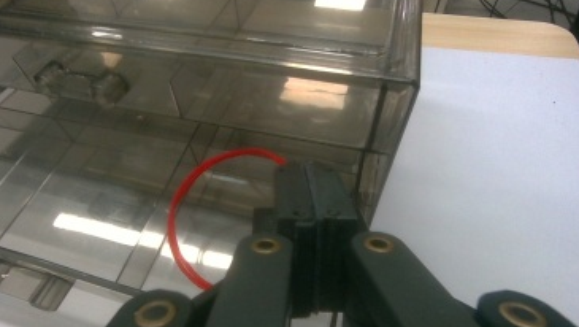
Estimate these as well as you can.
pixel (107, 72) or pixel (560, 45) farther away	pixel (560, 45)
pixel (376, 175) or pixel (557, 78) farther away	pixel (557, 78)
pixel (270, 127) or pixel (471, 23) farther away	pixel (471, 23)
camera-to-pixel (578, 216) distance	19.0 centimeters
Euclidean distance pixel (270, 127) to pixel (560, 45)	33.8 centimeters
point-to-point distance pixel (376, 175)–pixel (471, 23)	29.8 centimeters
